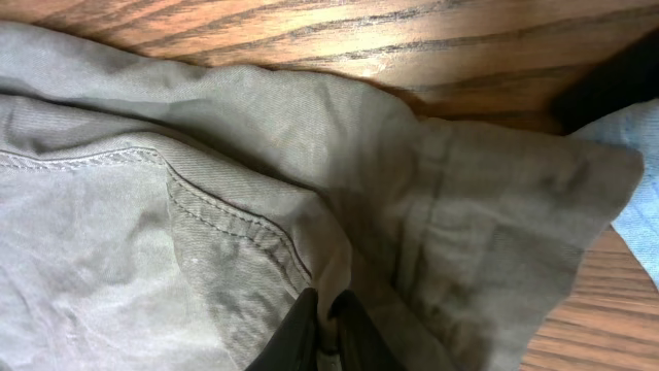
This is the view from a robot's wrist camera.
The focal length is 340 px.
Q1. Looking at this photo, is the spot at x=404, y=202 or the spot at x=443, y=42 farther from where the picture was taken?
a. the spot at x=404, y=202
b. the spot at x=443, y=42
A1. a. the spot at x=404, y=202

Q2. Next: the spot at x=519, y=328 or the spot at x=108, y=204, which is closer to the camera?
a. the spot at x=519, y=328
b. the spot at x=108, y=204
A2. a. the spot at x=519, y=328

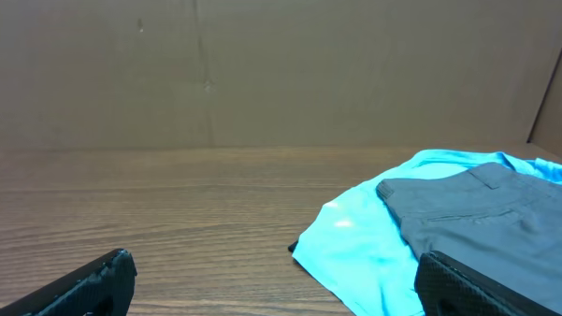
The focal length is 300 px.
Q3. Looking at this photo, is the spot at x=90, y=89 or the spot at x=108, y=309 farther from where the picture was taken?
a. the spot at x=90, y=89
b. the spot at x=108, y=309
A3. a. the spot at x=90, y=89

